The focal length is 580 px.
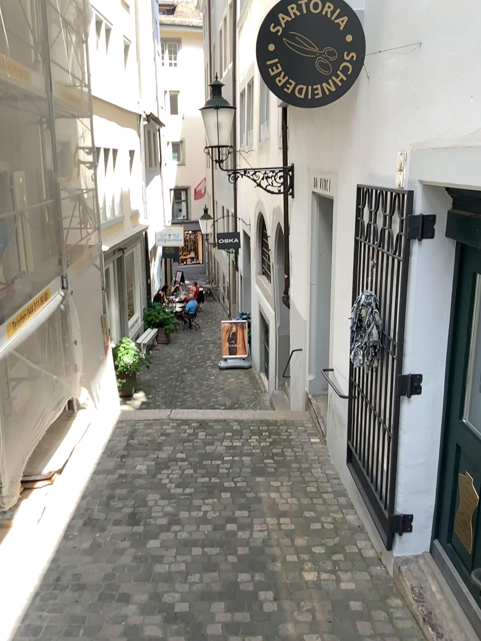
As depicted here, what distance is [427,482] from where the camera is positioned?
128 inches

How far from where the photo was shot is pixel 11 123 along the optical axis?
427 cm

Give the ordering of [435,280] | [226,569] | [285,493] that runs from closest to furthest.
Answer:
[435,280] < [226,569] < [285,493]

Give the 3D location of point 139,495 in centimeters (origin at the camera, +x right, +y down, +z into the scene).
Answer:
(-80, 138, 461)

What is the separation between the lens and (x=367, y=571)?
11.6 feet

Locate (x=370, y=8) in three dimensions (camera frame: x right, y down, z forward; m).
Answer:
(0.78, -1.88, 3.49)

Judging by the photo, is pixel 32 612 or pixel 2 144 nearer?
pixel 32 612

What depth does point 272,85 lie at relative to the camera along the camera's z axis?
10.5ft

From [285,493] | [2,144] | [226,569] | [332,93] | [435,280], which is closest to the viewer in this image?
[435,280]

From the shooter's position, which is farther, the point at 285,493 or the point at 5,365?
the point at 285,493

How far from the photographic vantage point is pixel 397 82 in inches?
121

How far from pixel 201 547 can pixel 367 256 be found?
2188 millimetres

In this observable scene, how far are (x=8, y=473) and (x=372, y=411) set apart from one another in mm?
2677

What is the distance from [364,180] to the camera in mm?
3921

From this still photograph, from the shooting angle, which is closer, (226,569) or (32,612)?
(32,612)

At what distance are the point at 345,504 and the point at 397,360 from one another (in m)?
1.75

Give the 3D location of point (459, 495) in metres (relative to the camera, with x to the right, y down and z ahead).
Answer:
(1.13, 0.90, 3.03)

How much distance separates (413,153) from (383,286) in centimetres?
84

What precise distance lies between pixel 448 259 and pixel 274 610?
2.08m

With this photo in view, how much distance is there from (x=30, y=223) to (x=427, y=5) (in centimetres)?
340

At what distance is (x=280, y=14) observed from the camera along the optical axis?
3.12 m

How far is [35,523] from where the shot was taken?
4151 mm

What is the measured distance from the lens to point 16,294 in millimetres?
4486
